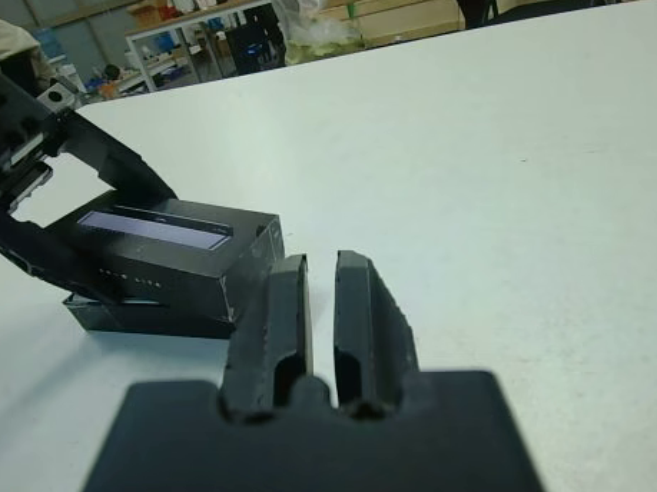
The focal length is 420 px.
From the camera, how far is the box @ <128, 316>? approximately 0.213 metres
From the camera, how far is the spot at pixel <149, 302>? approximately 0.202 metres
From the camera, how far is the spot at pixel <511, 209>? approximately 0.233 metres
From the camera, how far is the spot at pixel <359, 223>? approximately 0.258 metres
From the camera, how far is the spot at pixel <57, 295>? approximately 0.272 metres
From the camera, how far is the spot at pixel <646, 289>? approximately 0.167 metres
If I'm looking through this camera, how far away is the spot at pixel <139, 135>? approximately 0.573 metres
